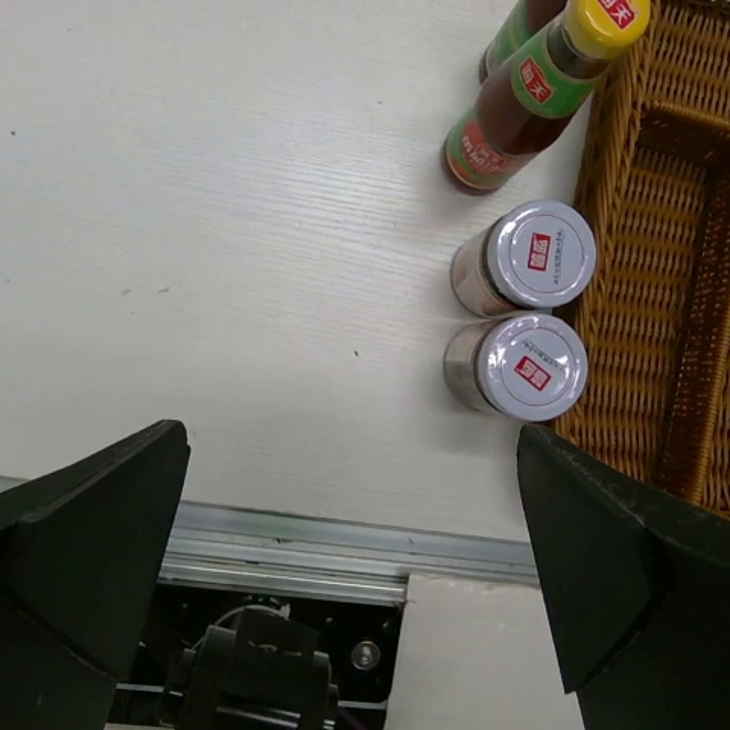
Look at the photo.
### The distance from the gripper fingertips to the jar at (531, 262) is what? Report lengths in cm. Leave out the unit.
22.1

### The distance from the gripper fingertips to the yellow-capped bottle at (528, 99) is what? Report lengths in cm. Leave out the unit.
22.3

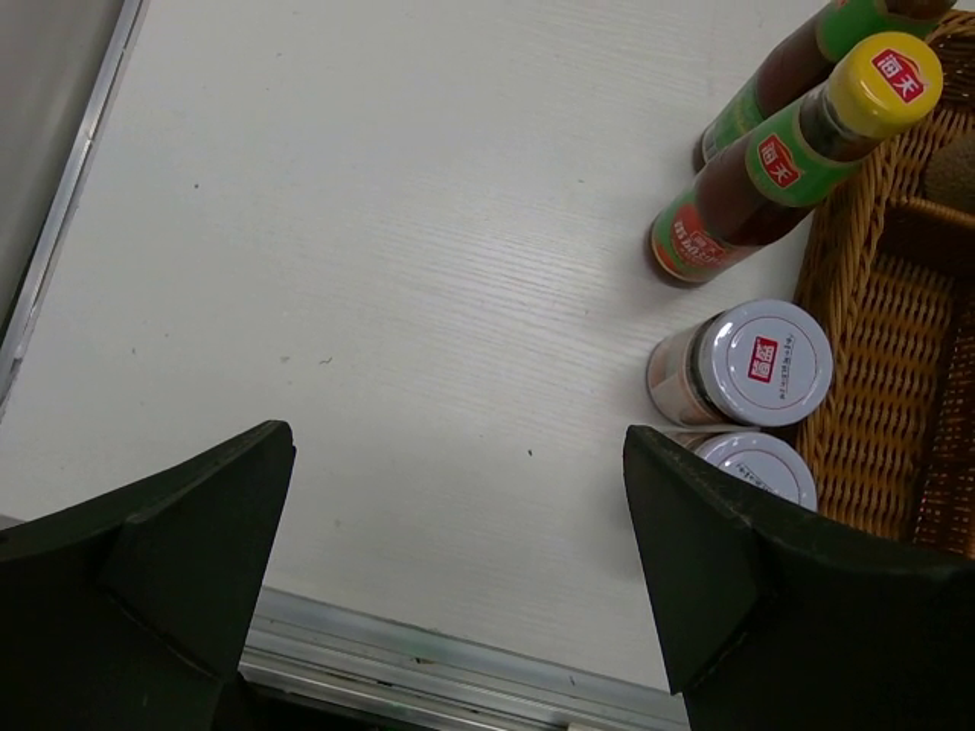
### The distance from the gripper fingertips to the yellow-capped bottle at (764, 183) is what? Report lengths in cm. Leave out the unit.
18.7

### The distance from the gripper fingertips to the jar at (753, 366) is what? Report lengths in cm. Leave out the unit.
18.8

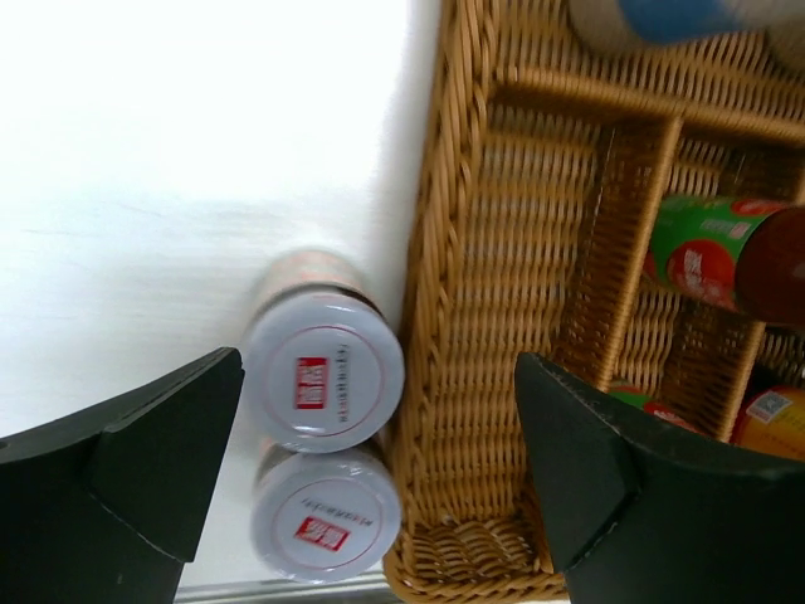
### The distance from the gripper fingertips to the jar at (325, 512) is what? Report lengths in cm. Leave out the unit.
8.4

